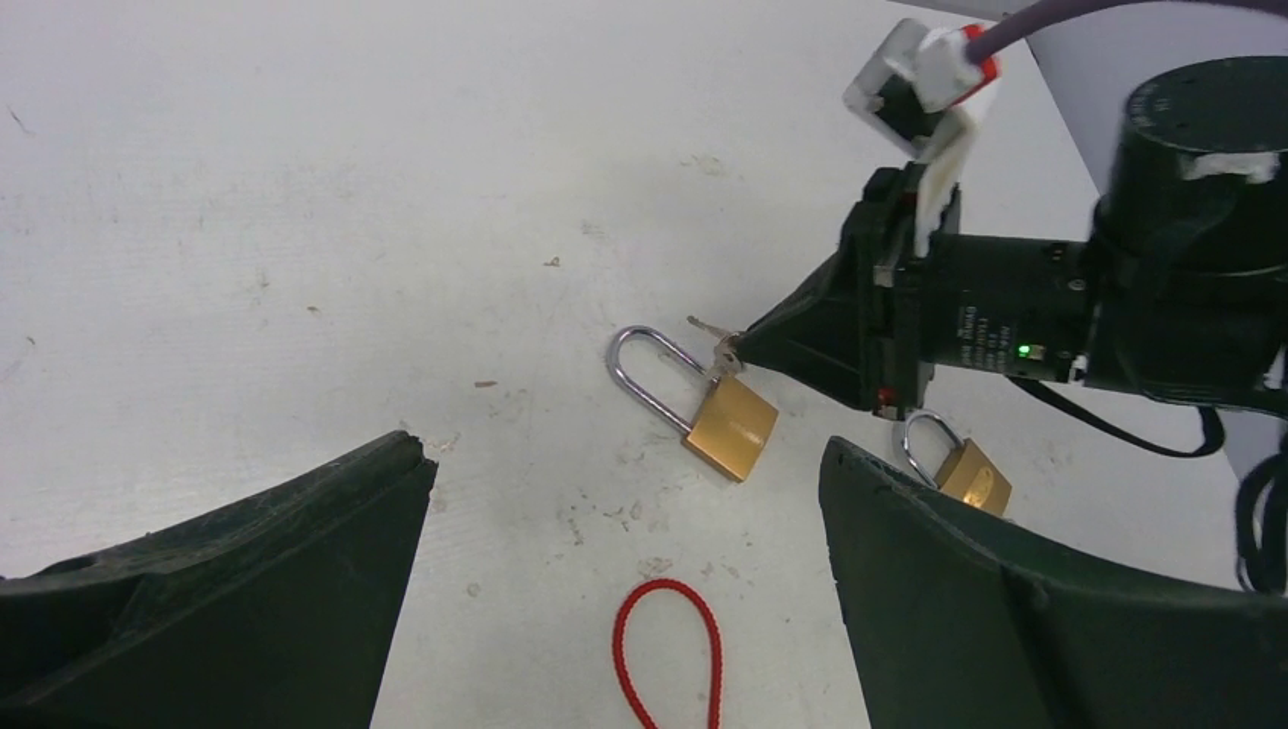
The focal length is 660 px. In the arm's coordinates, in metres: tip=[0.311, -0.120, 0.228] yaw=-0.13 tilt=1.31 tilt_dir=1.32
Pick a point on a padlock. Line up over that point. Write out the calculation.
Padlock: pixel (726, 433)
Going straight down, the gripper lands at: (455, 557)
Gap right in the image ≈ 0.152 m
Gap up in the image ≈ 0.082 m
Image right, in the arm's axes = (cos(yaw), sin(yaw)) = (cos(-0.13), sin(-0.13)) = (0.992, -0.130)
Image up, in the arm's axes = (-sin(yaw), cos(yaw)) = (0.130, 0.992)
Move = gap right × image right + gap up × image up = 0.152 × (0.992, -0.130) + 0.082 × (0.130, 0.992) = (0.161, 0.062) m
Target = tip + move = (0.311, -0.120) + (0.161, 0.062) = (0.472, -0.058) m
Length of the move = √(0.161² + 0.062²) = 0.173 m
Lined up already (within 0.02 m)? 0.173 ≥ 0.02, so no
